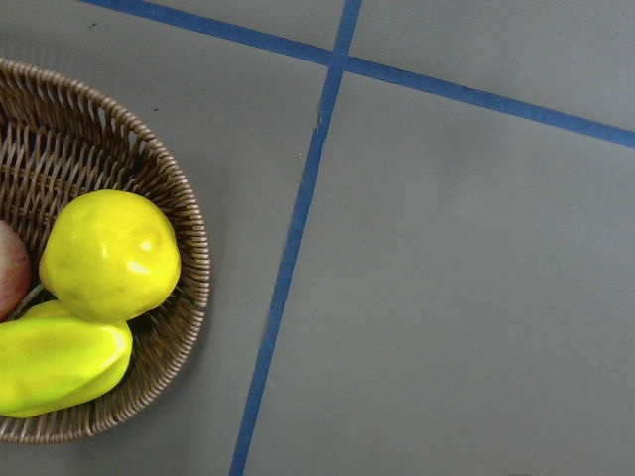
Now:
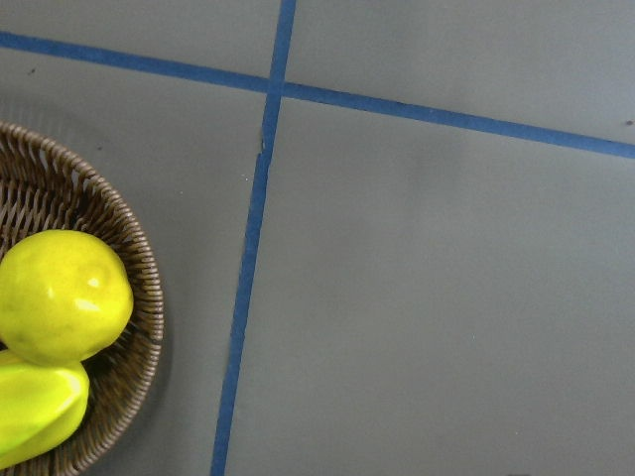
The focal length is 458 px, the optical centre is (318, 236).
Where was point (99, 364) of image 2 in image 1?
[141, 323]
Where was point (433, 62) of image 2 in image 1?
[506, 47]
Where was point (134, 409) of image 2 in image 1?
[174, 370]
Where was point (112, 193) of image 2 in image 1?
[169, 159]
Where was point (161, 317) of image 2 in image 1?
[207, 286]
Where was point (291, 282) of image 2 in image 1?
[334, 261]
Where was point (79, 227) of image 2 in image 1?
[131, 187]
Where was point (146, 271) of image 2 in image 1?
[196, 239]
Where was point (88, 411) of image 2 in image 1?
[130, 367]
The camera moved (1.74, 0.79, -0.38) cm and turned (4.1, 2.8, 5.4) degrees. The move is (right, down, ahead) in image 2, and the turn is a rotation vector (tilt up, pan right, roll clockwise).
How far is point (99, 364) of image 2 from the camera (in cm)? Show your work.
Same point in image 1: (141, 323)
Lens distortion: small
With the camera's turn undone = (141, 323) rotated by (-4.1, -2.8, -5.4) degrees = (122, 378)
Disparity in x = 122 − 99 = 23 px
Pixels from centre = 122 − 318 = -196 px
Depth = (focal length × move right − pixels from centre × move ahead) / disparity = (458 × 1.74 − (-196) × (-0.38)) / 23 = (796.92 − 74.48) / 23 = 722.44 / 23 = 31.4 cm
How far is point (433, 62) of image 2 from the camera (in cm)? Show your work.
Same point in image 1: (506, 47)
Lens distortion: small
With the camera's turn undone = (506, 47) rotated by (-4.1, -2.8, -5.4) degrees = (460, 72)
Disparity in x = 460 − 433 = 27 px
Pixels from centre = 460 − 318 = 142 px
Depth = (focal length × move right − pixels from centre × move ahead) / disparity = (458 × 1.74 − 142 × (-0.38)) / 27 = (796.92 − (-53.96)) / 27 = 850.88 / 27 = 31.5 cm
